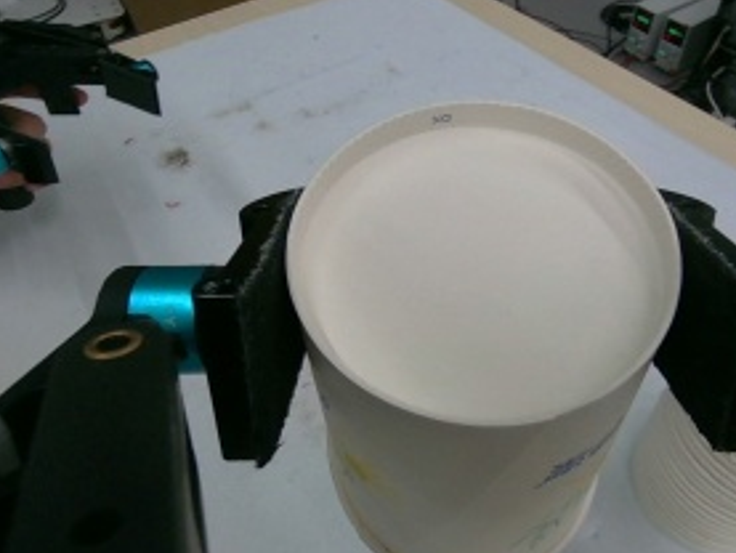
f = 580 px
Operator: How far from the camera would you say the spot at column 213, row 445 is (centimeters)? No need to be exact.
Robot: 31
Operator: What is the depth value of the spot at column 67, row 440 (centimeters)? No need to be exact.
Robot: 6
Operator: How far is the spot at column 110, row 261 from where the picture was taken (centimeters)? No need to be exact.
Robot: 41
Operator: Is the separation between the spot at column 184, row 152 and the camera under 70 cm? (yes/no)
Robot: yes
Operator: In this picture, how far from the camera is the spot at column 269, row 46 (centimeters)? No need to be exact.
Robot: 58
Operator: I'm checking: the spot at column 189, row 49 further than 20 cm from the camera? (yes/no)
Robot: yes
